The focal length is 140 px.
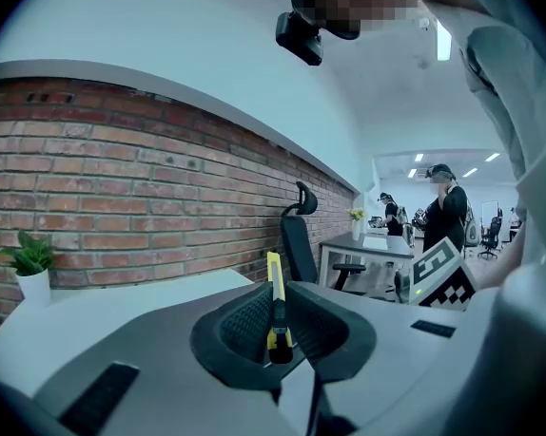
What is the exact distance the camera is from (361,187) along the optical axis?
7.227 ft

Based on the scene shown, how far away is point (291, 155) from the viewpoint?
3.195 feet

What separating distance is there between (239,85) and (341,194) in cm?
171.9

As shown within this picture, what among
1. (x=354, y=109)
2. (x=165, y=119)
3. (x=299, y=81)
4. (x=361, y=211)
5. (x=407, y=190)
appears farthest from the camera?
(x=407, y=190)

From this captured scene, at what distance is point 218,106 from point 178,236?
0.54m

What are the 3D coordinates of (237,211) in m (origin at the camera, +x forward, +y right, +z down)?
(0.684, -0.173, -0.032)

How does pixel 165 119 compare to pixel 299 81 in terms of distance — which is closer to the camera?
pixel 165 119

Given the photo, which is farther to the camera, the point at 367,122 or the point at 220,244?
the point at 367,122

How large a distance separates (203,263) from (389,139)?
3.06 m

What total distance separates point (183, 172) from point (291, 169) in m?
0.71

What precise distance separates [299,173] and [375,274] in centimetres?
234.7

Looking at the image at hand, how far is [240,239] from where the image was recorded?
703 mm

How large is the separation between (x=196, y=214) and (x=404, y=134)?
307.3 centimetres

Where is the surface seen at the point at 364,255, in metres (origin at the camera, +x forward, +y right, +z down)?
(1.050, 0.758, 0.326)

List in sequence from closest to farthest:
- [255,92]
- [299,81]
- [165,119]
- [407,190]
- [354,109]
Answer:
[165,119]
[255,92]
[299,81]
[354,109]
[407,190]

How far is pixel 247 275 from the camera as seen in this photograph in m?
0.75

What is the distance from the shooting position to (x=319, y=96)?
3.182 feet

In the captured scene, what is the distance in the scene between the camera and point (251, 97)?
0.51 metres

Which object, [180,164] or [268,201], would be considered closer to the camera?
[180,164]

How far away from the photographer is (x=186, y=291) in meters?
0.43

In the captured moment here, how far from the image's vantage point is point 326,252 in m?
1.32

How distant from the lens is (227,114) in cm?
51.9

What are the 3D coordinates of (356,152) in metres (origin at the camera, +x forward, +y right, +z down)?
(1.876, 1.280, -1.006)
